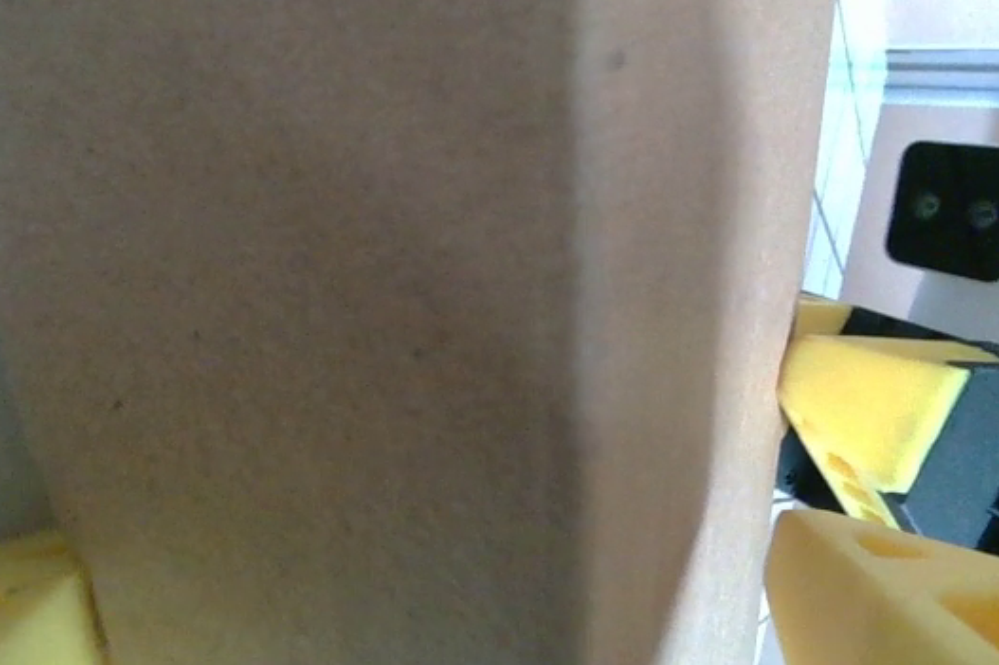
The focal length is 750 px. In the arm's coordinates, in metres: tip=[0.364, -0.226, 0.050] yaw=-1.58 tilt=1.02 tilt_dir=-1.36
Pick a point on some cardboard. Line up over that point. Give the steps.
Cardboard: at (381, 143)
Going straight down, the gripper lands at: (472, 544)
Gap right in the picture ≈ -0.028 m
Gap up in the picture ≈ 0.054 m
Picture right, in the arm's axes = (cos(yaw), sin(yaw)) = (cos(-1.58), sin(-1.58)) = (-0.009, -1.000)
Picture up, in the arm's axes = (-sin(yaw), cos(yaw)) = (1.000, -0.009)
Move = gap right × picture right + gap up × picture up = -0.028 × (-0.009, -1.000) + 0.054 × (1.000, -0.009) = (0.054, 0.028) m
Target = tip + move = (0.364, -0.226) + (0.054, 0.028) = (0.418, -0.198) m
Length of the move = √(0.054² + 0.028²) = 0.061 m
Lined up before the move (within 0.02 m)? 0.061 ≥ 0.02, so no
